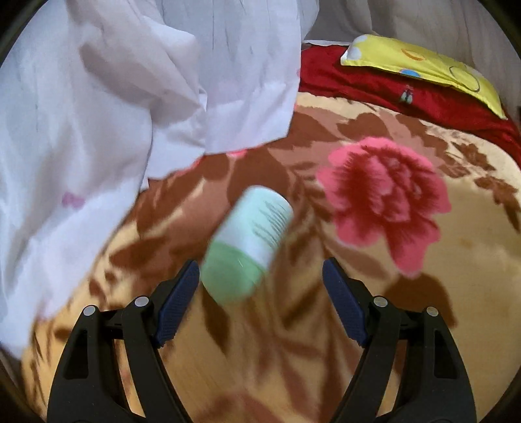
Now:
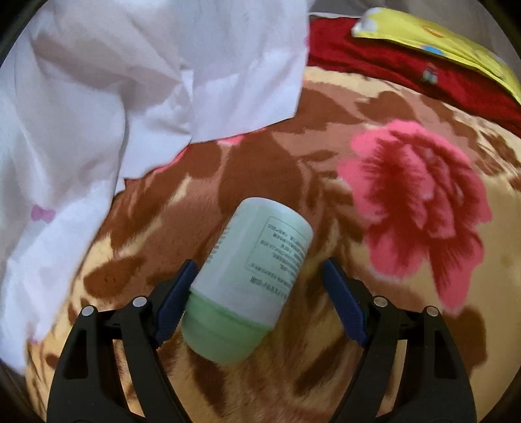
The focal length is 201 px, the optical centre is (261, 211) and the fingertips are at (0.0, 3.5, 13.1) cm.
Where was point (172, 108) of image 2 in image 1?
[193, 126]
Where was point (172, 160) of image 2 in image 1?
[190, 166]
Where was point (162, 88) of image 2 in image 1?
[186, 109]
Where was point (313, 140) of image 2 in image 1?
[299, 154]
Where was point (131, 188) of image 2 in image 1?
[155, 186]
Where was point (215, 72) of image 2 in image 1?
[225, 96]
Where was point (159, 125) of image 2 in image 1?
[180, 138]
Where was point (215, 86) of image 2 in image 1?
[224, 108]
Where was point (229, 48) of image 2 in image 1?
[237, 77]
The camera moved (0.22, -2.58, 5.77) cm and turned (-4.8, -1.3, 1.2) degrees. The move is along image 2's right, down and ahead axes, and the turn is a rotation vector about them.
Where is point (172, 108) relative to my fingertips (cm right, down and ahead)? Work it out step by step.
In image 1: (193, 126)
Lens distortion: too large to triangulate
Estimated depth ~ 17.4 cm
Right of the camera ~ -9.3 cm
Down from the camera ~ -10.7 cm
From the fingertips = (right, down, depth) - fingertips = (-9.3, -10.7, 17.4) - (0.0, 3.5, 13.1) = (-9.3, -14.2, 4.3) cm
Is that point where the fingertips would close? no
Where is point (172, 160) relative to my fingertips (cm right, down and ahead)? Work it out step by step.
In image 1: (190, 166)
Lens distortion: too large to triangulate
Estimated depth ~ 19.5 cm
Right of the camera ~ -9.6 cm
Down from the camera ~ -5.4 cm
From the fingertips = (right, down, depth) - fingertips = (-9.6, -5.4, 19.5) - (0.0, 3.5, 13.1) = (-9.6, -8.9, 6.4) cm
Is that point where the fingertips would close? no
